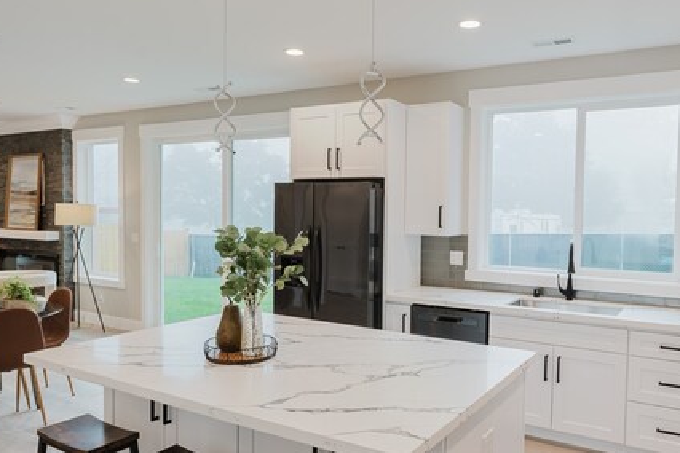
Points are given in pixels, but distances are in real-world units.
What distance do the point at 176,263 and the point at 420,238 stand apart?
3.25 meters

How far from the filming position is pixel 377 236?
4.08m

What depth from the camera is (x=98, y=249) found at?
286 inches

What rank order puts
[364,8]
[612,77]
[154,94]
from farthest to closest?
[154,94] > [612,77] > [364,8]

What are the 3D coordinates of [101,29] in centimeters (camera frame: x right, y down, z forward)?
(-150, -125, 364)

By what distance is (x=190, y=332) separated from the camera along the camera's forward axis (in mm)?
2829

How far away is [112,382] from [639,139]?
11.8 ft

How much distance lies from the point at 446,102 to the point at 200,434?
2.96m

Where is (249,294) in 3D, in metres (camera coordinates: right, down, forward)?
(-0.36, 0.28, 2.28)

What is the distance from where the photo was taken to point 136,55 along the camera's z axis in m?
4.21

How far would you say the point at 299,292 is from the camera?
168 inches

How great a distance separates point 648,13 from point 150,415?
3277mm

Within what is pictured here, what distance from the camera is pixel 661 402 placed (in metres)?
3.08

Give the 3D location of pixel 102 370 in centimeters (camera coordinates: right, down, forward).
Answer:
(-89, 55, 216)

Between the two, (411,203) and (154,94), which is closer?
(411,203)

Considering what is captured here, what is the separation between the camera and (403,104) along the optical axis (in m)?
4.35

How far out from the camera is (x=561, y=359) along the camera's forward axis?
3396 millimetres

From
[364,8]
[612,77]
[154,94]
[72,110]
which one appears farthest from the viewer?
[72,110]

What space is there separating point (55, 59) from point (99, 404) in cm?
265

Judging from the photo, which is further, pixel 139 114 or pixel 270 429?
pixel 139 114

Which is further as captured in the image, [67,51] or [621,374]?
[67,51]

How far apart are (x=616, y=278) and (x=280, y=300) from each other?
2.54m

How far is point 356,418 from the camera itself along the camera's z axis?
5.39ft
